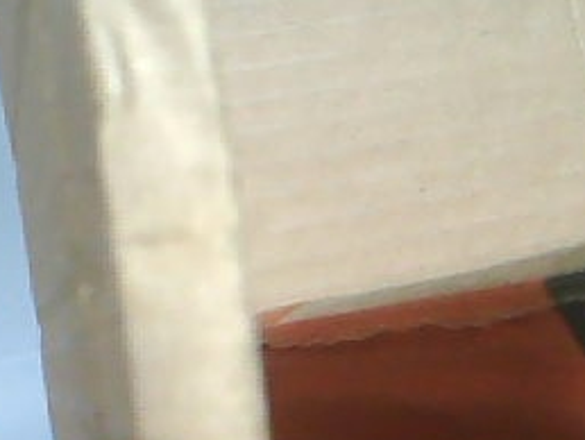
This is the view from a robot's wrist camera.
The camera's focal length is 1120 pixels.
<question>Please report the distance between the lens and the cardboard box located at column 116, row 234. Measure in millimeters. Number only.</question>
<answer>105</answer>
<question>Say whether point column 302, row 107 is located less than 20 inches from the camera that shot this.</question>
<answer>Yes</answer>
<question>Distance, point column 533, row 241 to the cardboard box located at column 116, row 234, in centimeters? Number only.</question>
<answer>20.5</answer>
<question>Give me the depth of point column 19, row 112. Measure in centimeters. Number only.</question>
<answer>13.0</answer>
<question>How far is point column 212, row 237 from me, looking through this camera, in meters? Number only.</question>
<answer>0.108</answer>
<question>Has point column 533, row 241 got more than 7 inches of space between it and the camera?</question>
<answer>Yes</answer>
